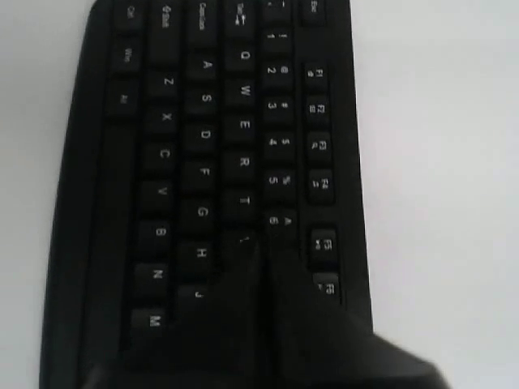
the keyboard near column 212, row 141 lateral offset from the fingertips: Left: 2.3 cm
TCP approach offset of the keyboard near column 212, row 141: 8.4 cm
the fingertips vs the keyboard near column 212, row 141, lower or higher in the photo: Lower
